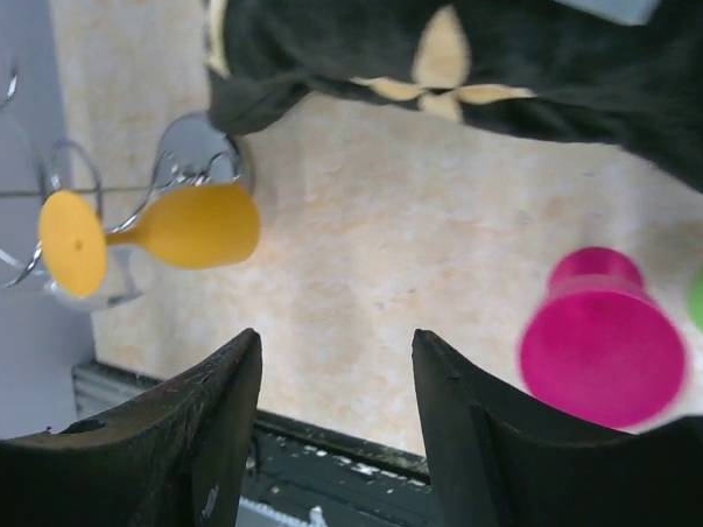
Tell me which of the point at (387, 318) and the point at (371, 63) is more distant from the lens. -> point at (387, 318)
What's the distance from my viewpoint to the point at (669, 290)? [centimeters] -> 36.5
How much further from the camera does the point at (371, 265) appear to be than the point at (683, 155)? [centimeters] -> 20.0
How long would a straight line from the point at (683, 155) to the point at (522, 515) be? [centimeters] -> 30.8
